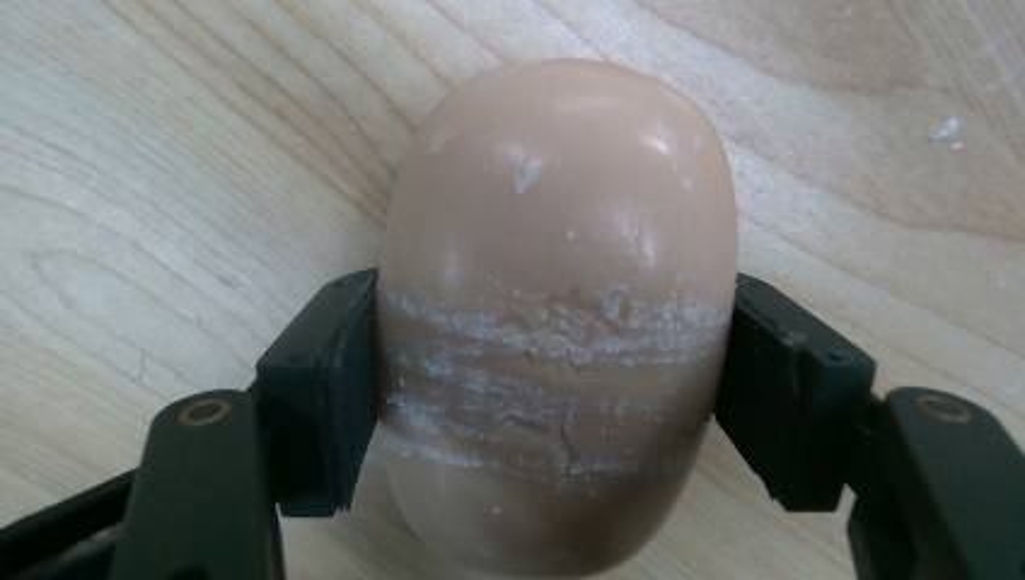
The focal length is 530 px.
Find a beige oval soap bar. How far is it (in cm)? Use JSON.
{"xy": [559, 257], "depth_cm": 7.1}
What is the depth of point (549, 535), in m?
0.083
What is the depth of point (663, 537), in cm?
12.0
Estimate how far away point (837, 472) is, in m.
0.073
